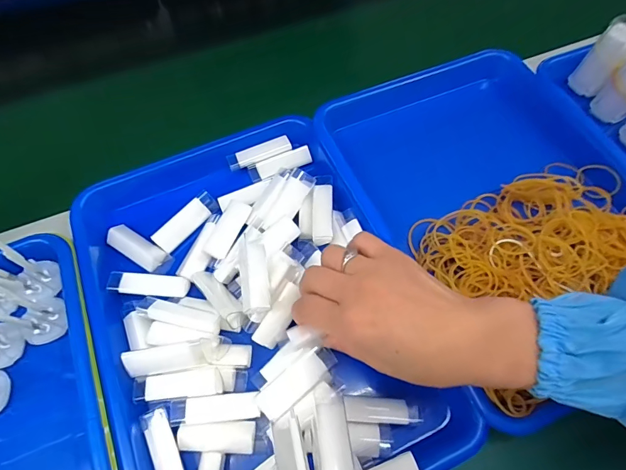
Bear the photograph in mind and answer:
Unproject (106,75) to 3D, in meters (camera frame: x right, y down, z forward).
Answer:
(-0.338, -0.261, 0.640)

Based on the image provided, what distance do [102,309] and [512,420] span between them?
325 millimetres

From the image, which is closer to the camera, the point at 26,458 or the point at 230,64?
the point at 26,458

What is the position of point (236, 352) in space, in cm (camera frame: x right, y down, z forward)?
(-6.2, 9.5, 31.3)

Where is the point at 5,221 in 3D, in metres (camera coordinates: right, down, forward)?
(-0.419, -0.018, 0.532)

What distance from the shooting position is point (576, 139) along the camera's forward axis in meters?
0.399

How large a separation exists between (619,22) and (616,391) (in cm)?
36.9

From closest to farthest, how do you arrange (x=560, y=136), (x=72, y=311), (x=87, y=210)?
(x=72, y=311)
(x=87, y=210)
(x=560, y=136)

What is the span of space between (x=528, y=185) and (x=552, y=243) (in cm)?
5.8

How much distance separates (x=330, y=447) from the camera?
0.207 metres

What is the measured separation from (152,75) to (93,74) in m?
0.091

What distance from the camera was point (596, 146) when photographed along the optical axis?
384mm

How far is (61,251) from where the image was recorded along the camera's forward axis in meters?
0.332

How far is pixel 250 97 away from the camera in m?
0.765

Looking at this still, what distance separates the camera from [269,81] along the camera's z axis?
2.502 ft

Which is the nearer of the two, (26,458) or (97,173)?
(26,458)

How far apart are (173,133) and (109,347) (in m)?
0.509

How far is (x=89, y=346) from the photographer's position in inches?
11.67

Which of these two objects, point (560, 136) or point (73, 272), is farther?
point (560, 136)

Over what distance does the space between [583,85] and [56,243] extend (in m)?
0.555

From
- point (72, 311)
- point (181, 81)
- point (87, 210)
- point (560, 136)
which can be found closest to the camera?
point (72, 311)

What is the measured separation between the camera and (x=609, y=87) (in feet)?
1.329

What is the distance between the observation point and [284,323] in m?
0.318
